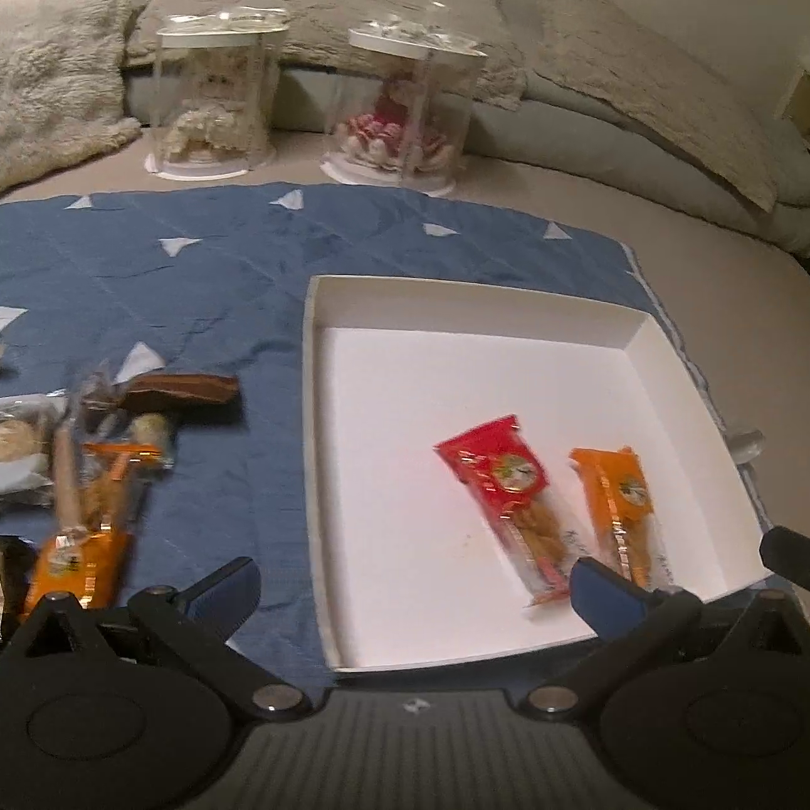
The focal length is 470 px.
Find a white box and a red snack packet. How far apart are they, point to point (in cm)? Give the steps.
White box: at (407, 361), depth ~ 36.2 cm
Red snack packet: at (487, 457), depth ~ 29.4 cm
Gap across the image ~ 9.1 cm
Depth gap = 36.2 - 29.4 = 6.8 cm
Distance = sqrt(gap across the image**2 + depth gap**2) = sqrt(9.1**2 + 6.8**2) = 11.4 cm
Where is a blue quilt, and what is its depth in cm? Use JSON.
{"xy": [202, 276], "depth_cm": 36.5}
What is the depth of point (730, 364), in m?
0.520
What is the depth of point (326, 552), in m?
0.267
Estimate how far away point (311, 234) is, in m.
0.423
